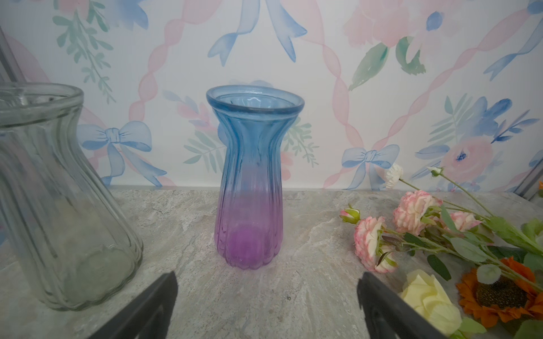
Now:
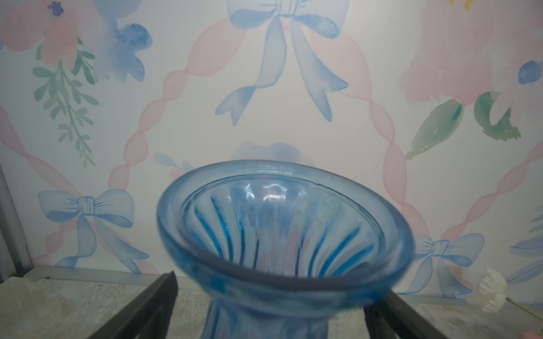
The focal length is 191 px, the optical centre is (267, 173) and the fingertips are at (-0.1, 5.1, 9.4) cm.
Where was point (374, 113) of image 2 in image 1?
[326, 54]
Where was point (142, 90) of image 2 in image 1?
[147, 37]
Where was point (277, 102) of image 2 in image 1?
[254, 46]
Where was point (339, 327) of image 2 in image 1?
[300, 203]
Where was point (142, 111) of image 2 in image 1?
[149, 55]
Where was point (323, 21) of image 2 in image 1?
out of view
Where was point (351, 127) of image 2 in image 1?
[310, 66]
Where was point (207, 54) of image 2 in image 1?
[198, 5]
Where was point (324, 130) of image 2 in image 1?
[290, 69]
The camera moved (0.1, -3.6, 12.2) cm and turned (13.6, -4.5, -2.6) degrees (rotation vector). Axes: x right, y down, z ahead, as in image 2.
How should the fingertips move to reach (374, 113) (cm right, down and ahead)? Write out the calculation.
Same point in image 1: (326, 54)
Lens distortion: small
Without the rotation = (326, 54) rotated by (-13.6, 4.5, 2.6) degrees = (340, 110)
Shift in x = 340 − 374 = -34 px
Pixels from centre = 340 − 267 = 73 px
Depth = (focal length × move right − pixels from centre × move ahead) / shift = (191 × 0.1 − 73 × 12.2) / (-34) = (19.1 − 890.6) / (-34) = -871.5 / (-34) = 25.6 cm
Right of the camera ≈ 14.5 cm
Down from the camera ≈ -7.6 cm
From the fingertips = (right, down, depth) − fingertips = (14.5, -7.6, 25.6) − (-0.1, 5.1, 9.4) = (14.6, -12.7, 16.2) cm
Between the fingers? no
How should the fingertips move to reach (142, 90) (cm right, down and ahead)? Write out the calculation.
Same point in image 1: (147, 37)
Lens distortion: small
Without the rotation = (147, 37) rotated by (-13.6, 4.5, 2.6) degrees = (184, 96)
Shift in x = 184 − 142 = 42 px
Pixels from centre = 184 − 267 = -83 px
Depth = (focal length × move right − pixels from centre × move ahead) / shift = (191 × 0.1 − (-83) × 12.2) / 42 = (19.1 − (-1012.6)) / 42 = 1031.7 / 42 = 24.6 cm
Right of the camera ≈ -16.1 cm
Down from the camera ≈ -10.0 cm
From the fingertips = (right, down, depth) − fingertips = (-16.1, -10.0, 24.6) − (-0.1, 5.1, 9.4) = (-16.0, -15.1, 15.2) cm
Between the fingers? no
